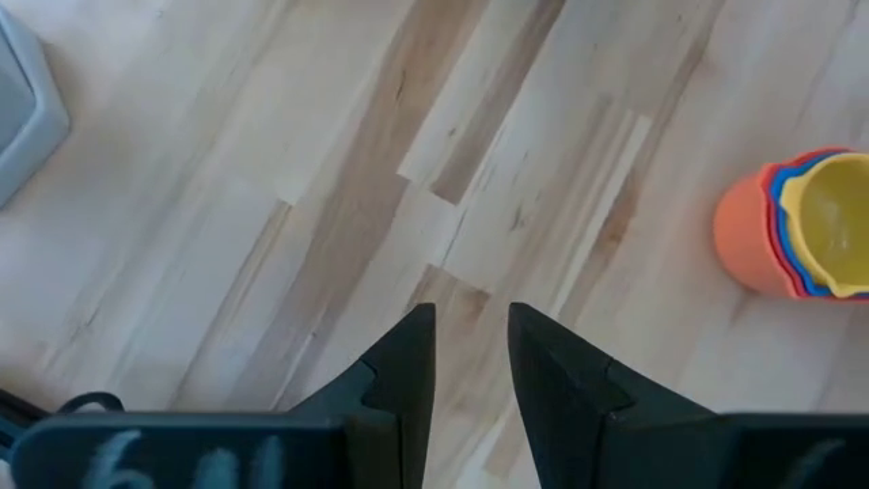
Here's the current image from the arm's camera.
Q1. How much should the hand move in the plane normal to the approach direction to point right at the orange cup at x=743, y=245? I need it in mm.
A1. right: 169 mm, down: 30 mm

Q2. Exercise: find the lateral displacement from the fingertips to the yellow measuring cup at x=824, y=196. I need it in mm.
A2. right: 215 mm

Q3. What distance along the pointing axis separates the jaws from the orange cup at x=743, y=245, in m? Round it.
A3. approximately 0.15 m

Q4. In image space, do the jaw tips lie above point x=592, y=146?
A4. no

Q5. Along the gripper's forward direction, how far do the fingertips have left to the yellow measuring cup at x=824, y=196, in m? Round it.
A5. approximately 0.15 m

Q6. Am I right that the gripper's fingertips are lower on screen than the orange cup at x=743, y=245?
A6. yes

